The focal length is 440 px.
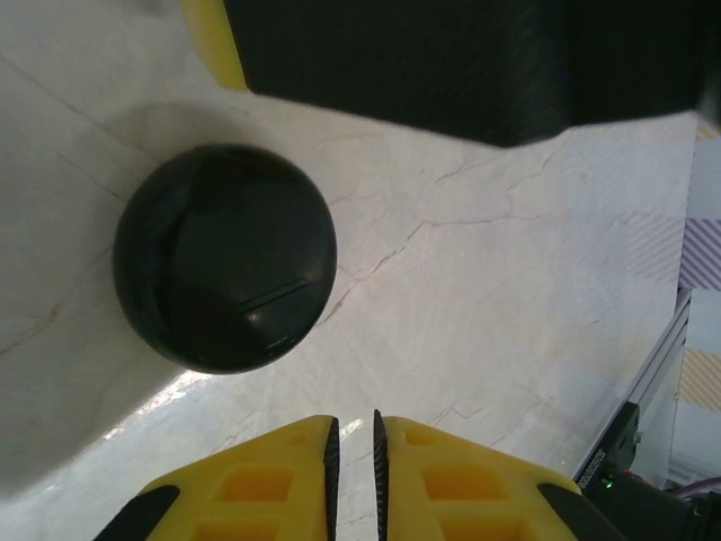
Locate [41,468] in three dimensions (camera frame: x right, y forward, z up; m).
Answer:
(-0.062, 0.087, -0.039)

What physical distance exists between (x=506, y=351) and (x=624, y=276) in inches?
7.08

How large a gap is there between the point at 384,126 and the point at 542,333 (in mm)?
165

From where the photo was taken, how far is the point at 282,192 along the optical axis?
0.092 m

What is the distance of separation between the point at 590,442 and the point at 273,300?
1.163 ft

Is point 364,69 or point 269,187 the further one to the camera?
point 269,187

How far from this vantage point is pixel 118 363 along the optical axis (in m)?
0.094

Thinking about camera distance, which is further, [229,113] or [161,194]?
[229,113]

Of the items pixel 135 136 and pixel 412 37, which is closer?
pixel 412 37

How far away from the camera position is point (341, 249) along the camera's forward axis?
5.21 inches

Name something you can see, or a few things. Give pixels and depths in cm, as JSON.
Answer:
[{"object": "black case", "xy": [225, 256], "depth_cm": 8.5}]

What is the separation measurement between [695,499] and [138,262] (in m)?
0.427

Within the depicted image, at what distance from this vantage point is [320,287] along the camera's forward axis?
0.102 metres

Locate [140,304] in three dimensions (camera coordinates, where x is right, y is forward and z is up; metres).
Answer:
(-0.039, 0.080, -0.006)

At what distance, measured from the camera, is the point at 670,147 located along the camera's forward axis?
36.3 centimetres

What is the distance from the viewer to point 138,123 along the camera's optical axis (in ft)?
0.291

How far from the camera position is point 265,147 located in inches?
4.29

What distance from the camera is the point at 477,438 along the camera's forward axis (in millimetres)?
214
